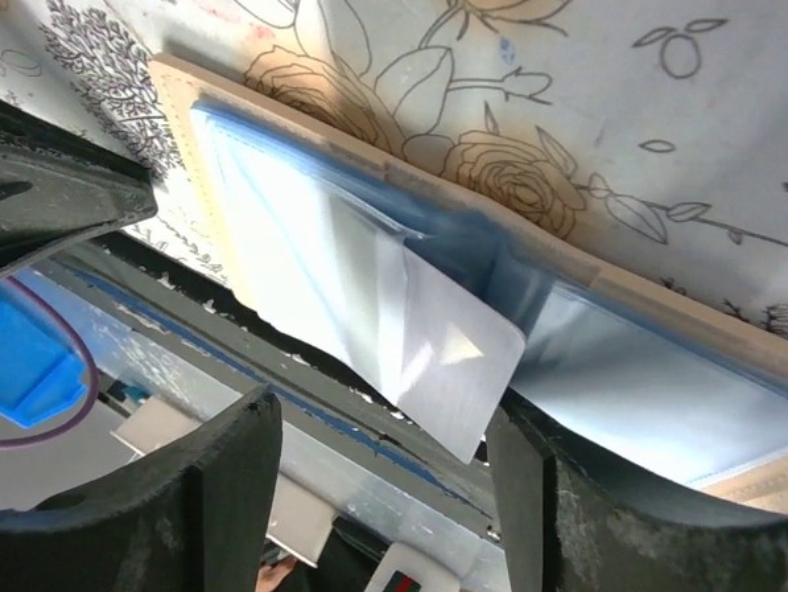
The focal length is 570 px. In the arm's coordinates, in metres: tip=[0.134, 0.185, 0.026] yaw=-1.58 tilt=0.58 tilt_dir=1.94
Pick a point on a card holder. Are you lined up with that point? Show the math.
Card holder: pixel (665, 397)
Spot straight below the gripper: (397, 370)
Error right in the picture ≈ 0.056 m
Error up in the picture ≈ 0.034 m, ignoring height (the point only appears below the landing spot because of the viewpoint)
Picture right, in the arm's axes = (cos(yaw), sin(yaw)) = (cos(-1.58), sin(-1.58)) = (-0.009, -1.000)
Picture up, in the arm's axes = (-sin(yaw), cos(yaw)) = (1.000, -0.009)
Move = error right × picture right + error up × picture up = 0.056 × (-0.009, -1.000) + 0.034 × (1.000, -0.009) = (0.033, -0.056) m
Target = tip + move = (0.134, 0.185) + (0.033, -0.056) = (0.167, 0.129) m
Distance to move = √(0.033² + (-0.056)²) = 0.065 m
Lined up (within 0.02 m)? 0.065 ≥ 0.02, so no
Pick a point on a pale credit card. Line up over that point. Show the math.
Pale credit card: pixel (440, 345)
Spot straight below the gripper: (397, 370)
Error right in the picture ≈ 0.010 m
Error up in the picture ≈ 0.024 m
Picture right, in the arm's axes = (cos(yaw), sin(yaw)) = (cos(-1.58), sin(-1.58)) = (-0.009, -1.000)
Picture up, in the arm's axes = (-sin(yaw), cos(yaw)) = (1.000, -0.009)
Move = error right × picture right + error up × picture up = 0.010 × (-0.009, -1.000) + 0.024 × (1.000, -0.009) = (0.024, -0.010) m
Target = tip + move = (0.134, 0.185) + (0.024, -0.010) = (0.158, 0.175) m
Distance to move = √(0.024² + (-0.010)²) = 0.026 m
Already lined up (within 0.02 m)? 0.026 ≥ 0.02, so no
